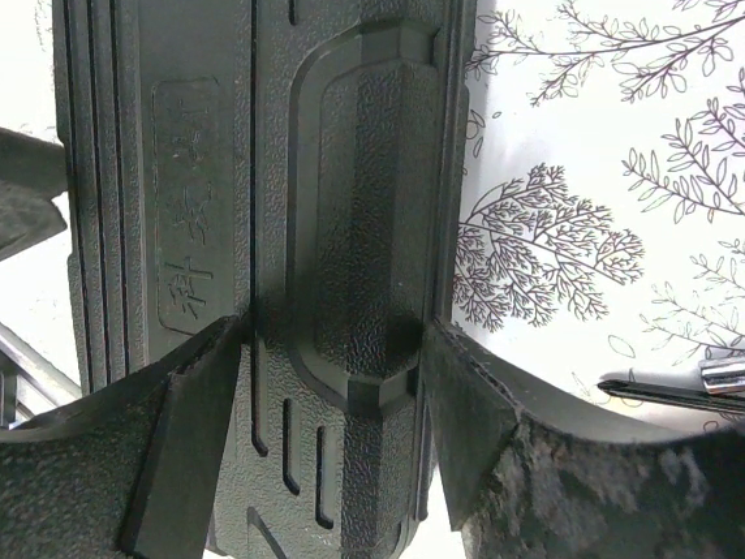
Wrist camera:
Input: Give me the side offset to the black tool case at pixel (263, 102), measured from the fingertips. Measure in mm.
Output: Left by 17 mm.
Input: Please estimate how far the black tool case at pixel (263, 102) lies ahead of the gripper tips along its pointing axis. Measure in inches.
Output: Approximately 1.4 in.
